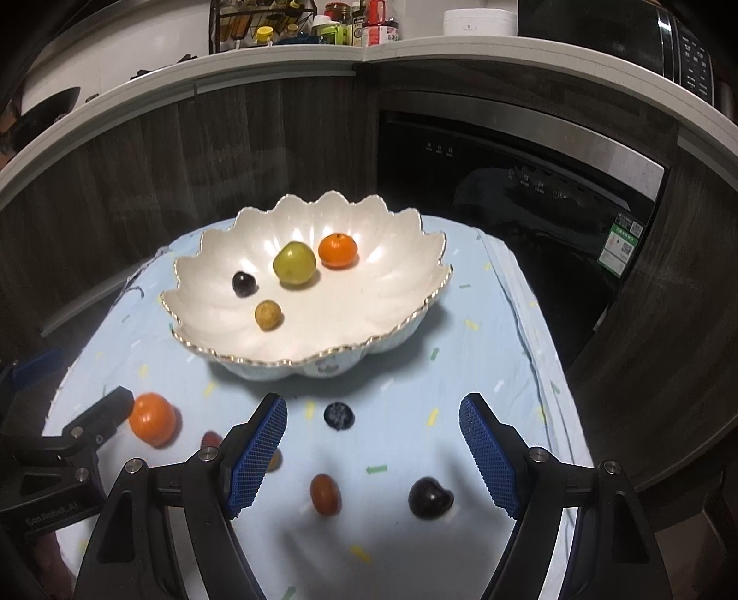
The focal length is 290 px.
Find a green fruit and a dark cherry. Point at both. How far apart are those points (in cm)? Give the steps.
Green fruit: at (293, 265), depth ≈ 28.8 cm
Dark cherry: at (429, 501), depth ≈ 14.5 cm
Difference across the image ≈ 20.3 cm
Depth difference = 28.8 - 14.5 = 14.3 cm
Total distance = sqrt(difference across the image^2 + depth difference^2) = sqrt(20.3^2 + 14.3^2) = 24.8 cm
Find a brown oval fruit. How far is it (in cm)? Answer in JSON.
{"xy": [324, 490], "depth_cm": 15.4}
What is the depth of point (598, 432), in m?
0.375
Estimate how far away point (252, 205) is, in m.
0.568
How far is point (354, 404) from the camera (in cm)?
21.8
